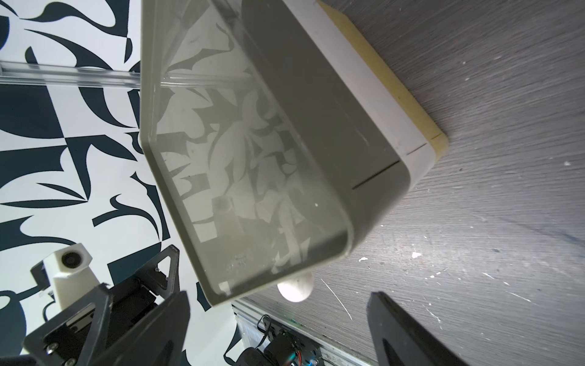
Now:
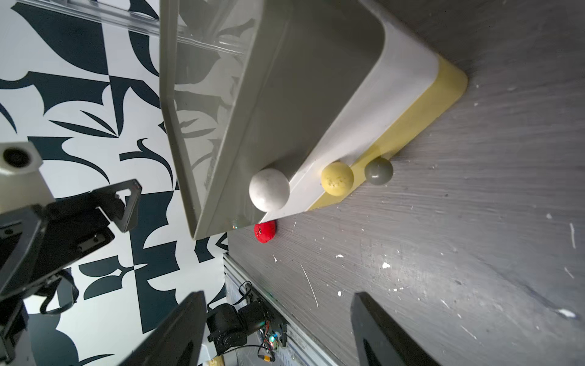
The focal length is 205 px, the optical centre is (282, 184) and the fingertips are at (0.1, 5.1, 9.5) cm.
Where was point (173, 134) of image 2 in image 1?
[162, 178]
